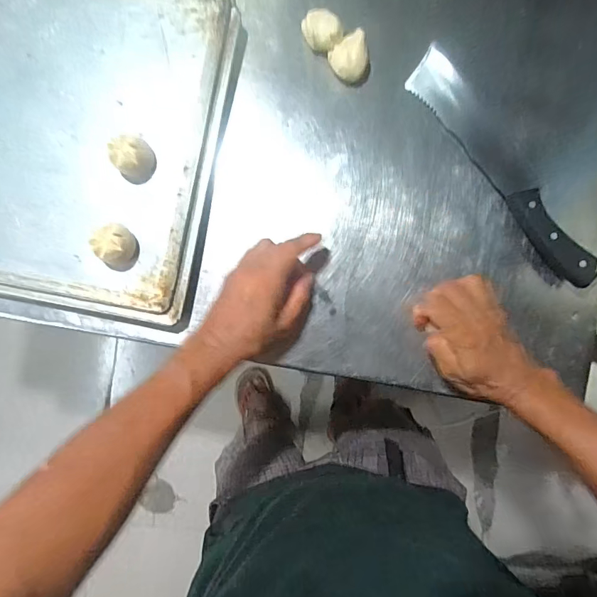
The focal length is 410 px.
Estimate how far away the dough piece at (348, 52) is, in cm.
43.6
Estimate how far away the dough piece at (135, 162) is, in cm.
40.6
